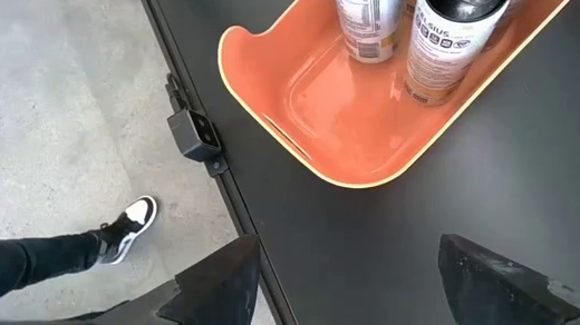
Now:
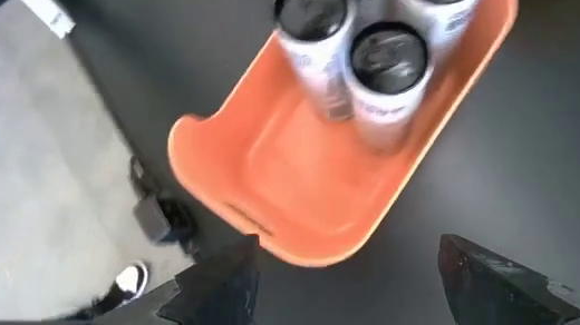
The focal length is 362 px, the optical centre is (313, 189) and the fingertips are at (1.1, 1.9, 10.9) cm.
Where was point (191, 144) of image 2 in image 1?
[239, 54]
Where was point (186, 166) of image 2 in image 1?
[231, 75]
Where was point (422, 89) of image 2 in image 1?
[491, 27]
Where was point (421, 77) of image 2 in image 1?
[497, 8]
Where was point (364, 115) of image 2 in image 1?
[423, 45]
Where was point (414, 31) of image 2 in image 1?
out of view
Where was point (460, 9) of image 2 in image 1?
out of view
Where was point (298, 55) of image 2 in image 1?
out of view
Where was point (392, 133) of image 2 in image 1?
[447, 73]
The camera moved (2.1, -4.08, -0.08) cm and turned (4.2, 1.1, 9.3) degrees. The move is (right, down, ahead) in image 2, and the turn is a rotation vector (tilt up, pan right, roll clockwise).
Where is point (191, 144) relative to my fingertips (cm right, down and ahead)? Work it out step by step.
Match in image 1: (239, 54)
Lens distortion: small
Without the rotation = (239, 54) rotated by (-4.2, -1.1, -9.3) degrees = (215, 97)
Parallax in y = 97 − 144 = -47 px
Pixels from centre = 97 − 189 = -92 px
Depth = (focal length × move down − pixels from centre × move ahead) ÷ parallax = (362 × (-4.08) − (-92) × (-0.08)) ÷ (-47) = (-1476.96 − 7.36) ÷ (-47) = -1484.32 ÷ (-47) = 31.6 cm
Right of the camera = (x − centre x) × depth ÷ focal length = (191 − 313) × 31.6 ÷ 362 = -10.6 cm
Down from the camera = (y − centre y) × depth ÷ focal length = (144 − 189) × 31.6 ÷ 362 = -3.9 cm
From the fingertips = (right, down, depth) − fingertips = (-10.6, -3.9, 31.6) − (1.1, 1.9, 10.9) = (-11.7, -5.8, 20.7) cm
If I closed now, would that point be between the fingertips? no
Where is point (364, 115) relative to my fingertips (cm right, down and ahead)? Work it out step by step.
Match in image 1: (423, 45)
Lens distortion: small
Without the rotation = (423, 45) rotated by (-4.2, -1.1, -9.3) degrees = (391, 61)
Parallax in y = 61 − 115 = -54 px
Pixels from centre = 61 − 189 = -128 px
Depth = (focal length × move down − pixels from centre × move ahead) ÷ parallax = (362 × (-4.08) − (-128) × (-0.08)) ÷ (-54) = (-1476.96 − 10.24) ÷ (-54) = -1487.2 ÷ (-54) = 27.5 cm
Right of the camera = (x − centre x) × depth ÷ focal length = (364 − 313) × 27.5 ÷ 362 = 3.9 cm
Down from the camera = (y − centre y) × depth ÷ focal length = (115 − 189) × 27.5 ÷ 362 = -5.6 cm
From the fingertips = (right, down, depth) − fingertips = (3.9, -5.6, 27.5) − (1.1, 1.9, 10.9) = (2.8, -7.5, 16.6) cm
If I closed now, would that point be between the fingertips? no
